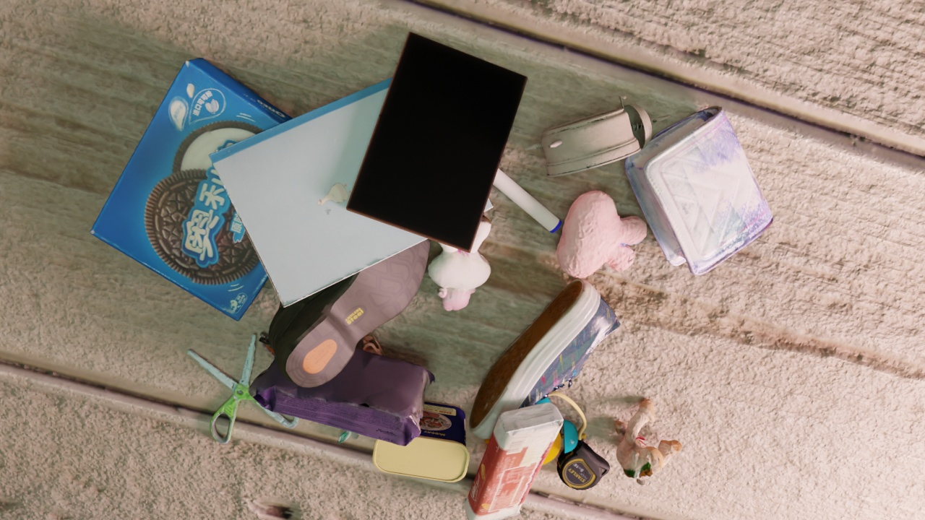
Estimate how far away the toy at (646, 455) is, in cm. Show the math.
Edge pixels: (630, 477), (676, 440)
True size across the line of sight ≈ 7.7 cm
Size in pixels = √((676 - 630)² + (477 - 440)²) = 59 px
Focal length ≈ 660 px
Distance = focal length · true size / size in pixels = 660 · 7.7 / 59 = 86.1 cm
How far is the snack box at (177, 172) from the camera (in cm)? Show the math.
Edge pixels: (265, 101), (165, 279)
True size across the line of sight ≈ 23.4 cm
Size in pixels = √((265 - 165)² + (279 - 101)²) = 204 px
Distance = focal length · true size / size in pixels = 660 · 23.4 / 204 = 75.7 cm
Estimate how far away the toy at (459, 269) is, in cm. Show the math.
Edge pixels: (485, 217), (446, 310)
True size across the line of sight ≈ 12.2 cm
Size in pixels = √((485 - 446)² + (310 - 217)²) = 101 px
Distance = focal length · true size / size in pixels = 660 · 12.2 / 101 = 79.7 cm
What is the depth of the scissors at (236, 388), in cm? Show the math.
Edge pixels: (255, 333), (281, 424)
True size across the line of sight ≈ 12.5 cm
Size in pixels = √((281 - 255)² + (424 - 333)²) = 95 px
Distance = focal length · true size / size in pixels = 660 · 12.5 / 95 = 86.8 cm
